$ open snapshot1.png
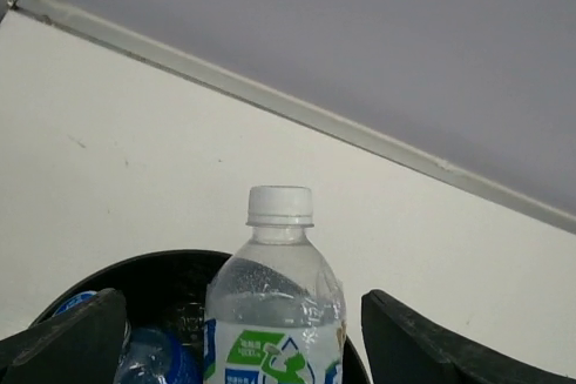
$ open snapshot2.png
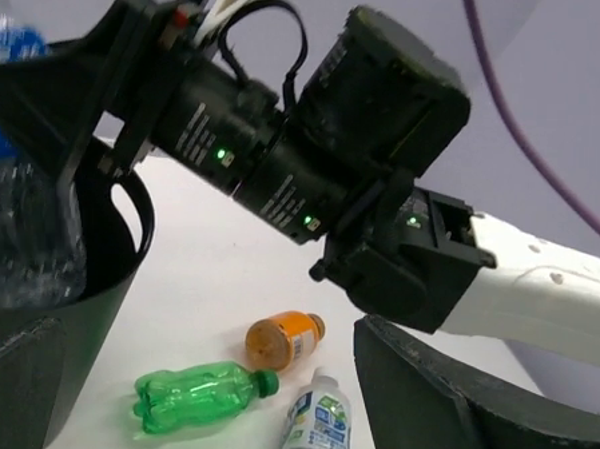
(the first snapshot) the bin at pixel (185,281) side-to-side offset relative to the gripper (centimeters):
left by 4
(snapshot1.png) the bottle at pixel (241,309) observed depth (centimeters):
20
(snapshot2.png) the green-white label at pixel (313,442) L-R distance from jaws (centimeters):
right by 9
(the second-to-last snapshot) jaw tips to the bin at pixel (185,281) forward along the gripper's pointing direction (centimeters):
7
